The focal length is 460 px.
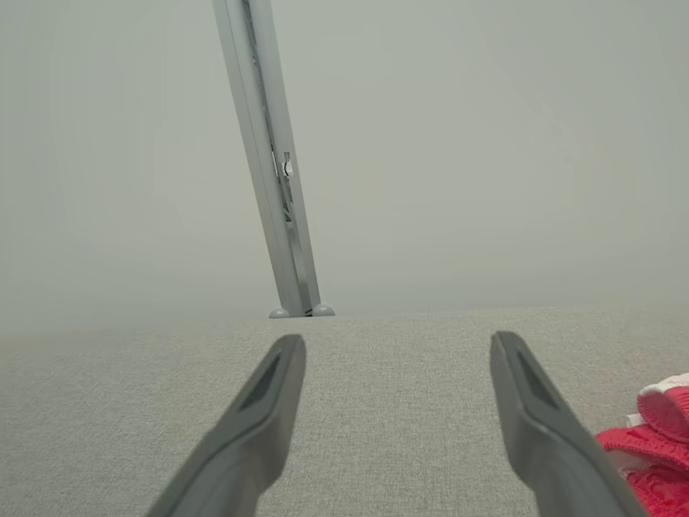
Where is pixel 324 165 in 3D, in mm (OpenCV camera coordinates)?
(-29, -140, 727)

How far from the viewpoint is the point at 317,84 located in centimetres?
68.6

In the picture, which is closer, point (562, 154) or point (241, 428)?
point (241, 428)

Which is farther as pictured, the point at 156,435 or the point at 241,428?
the point at 156,435

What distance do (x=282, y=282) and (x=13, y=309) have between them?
20.91 inches

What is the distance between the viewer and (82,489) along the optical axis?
29.2 centimetres

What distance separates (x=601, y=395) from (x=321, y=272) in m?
0.54

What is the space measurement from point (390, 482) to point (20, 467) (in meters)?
0.26

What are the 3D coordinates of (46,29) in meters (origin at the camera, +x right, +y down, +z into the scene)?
(-0.420, -0.321, 0.715)

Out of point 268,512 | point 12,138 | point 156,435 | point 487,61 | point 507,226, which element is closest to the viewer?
point 268,512

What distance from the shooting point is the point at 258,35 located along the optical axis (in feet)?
2.23

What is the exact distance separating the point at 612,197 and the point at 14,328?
109.0cm

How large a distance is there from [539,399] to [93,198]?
85.5 cm

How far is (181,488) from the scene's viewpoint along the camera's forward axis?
0.219 feet

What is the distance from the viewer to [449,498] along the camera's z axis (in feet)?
0.80

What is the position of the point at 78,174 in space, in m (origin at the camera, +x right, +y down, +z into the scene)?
(-0.421, -0.132, 0.789)

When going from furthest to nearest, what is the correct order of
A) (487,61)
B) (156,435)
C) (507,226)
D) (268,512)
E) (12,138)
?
(12,138)
(507,226)
(487,61)
(156,435)
(268,512)

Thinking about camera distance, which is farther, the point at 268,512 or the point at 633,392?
the point at 633,392

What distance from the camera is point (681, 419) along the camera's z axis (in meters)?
0.23

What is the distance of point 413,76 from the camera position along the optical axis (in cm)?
65.4

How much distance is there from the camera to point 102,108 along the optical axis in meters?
0.74

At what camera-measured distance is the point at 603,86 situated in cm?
60.3

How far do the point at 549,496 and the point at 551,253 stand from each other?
27.34 inches
